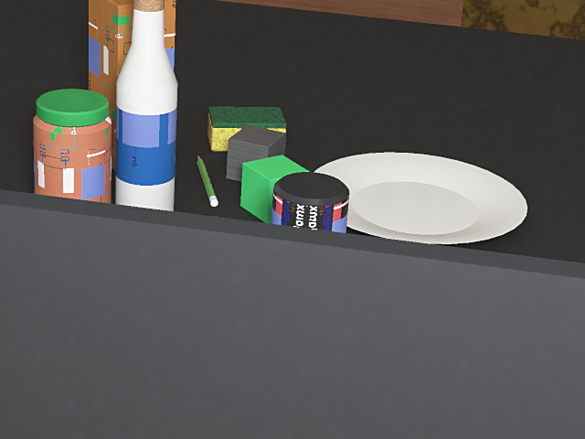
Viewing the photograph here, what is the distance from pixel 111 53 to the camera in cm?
140.3

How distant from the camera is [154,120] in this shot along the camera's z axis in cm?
129.4

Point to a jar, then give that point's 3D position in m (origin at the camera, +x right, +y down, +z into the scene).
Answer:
(72, 145), at (-0.205, -0.069, 1.238)

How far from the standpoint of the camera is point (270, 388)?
31.95 inches

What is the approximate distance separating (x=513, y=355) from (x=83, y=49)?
3.823 ft

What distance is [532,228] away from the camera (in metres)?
1.39

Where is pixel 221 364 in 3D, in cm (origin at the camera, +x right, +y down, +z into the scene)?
(-4.3, 8.9, 81.0)

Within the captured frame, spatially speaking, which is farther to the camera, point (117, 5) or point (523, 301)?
point (117, 5)

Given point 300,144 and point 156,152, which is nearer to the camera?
point 156,152

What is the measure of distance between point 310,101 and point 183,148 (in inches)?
9.36

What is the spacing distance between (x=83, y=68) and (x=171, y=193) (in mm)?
466

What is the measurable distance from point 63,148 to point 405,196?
1.276 feet

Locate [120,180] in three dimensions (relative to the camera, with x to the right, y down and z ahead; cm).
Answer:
(-17.3, -3.9, 133.2)

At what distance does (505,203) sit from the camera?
140.8 cm

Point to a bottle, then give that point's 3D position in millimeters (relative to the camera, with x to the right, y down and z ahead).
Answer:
[146, 115], at (-142, -101, 1290)

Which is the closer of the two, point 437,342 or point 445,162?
point 437,342

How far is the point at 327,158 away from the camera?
1.52m

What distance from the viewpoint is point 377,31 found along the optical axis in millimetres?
1988

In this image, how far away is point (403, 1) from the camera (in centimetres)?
301.2
